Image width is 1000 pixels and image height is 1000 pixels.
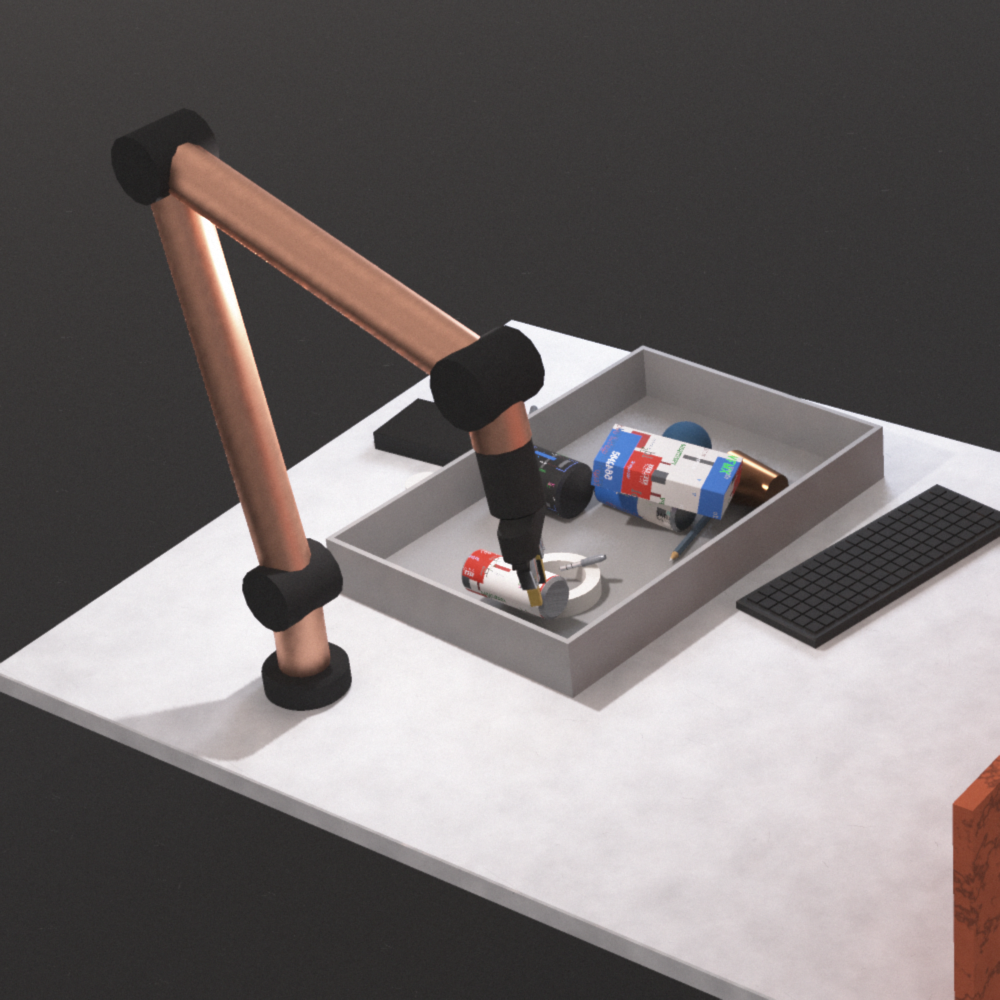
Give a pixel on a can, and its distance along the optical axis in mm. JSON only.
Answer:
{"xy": [505, 586], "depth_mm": 3231}

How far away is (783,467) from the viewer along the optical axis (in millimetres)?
3527

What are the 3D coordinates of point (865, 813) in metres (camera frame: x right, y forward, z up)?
(0.388, 2.898, -0.333)

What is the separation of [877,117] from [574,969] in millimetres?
2860

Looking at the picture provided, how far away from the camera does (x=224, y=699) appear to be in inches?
125.77

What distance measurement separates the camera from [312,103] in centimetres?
637.1

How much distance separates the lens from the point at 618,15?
6.675 meters

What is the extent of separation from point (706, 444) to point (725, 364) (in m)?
1.673

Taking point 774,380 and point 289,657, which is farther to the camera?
point 774,380

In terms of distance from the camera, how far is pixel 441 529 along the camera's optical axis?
3.473 metres

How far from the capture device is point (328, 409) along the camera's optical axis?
16.645 ft

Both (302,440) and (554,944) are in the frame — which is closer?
(554,944)

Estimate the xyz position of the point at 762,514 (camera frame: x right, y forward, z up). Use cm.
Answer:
(31.8, 330.7, -1.8)

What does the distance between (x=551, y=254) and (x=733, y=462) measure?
223.5cm

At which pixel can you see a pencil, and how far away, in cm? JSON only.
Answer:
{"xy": [690, 537], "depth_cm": 338.4}

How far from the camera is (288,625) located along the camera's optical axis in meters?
3.092

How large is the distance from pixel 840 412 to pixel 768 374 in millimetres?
1547

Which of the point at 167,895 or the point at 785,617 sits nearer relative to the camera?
the point at 785,617

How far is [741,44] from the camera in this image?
253.46 inches
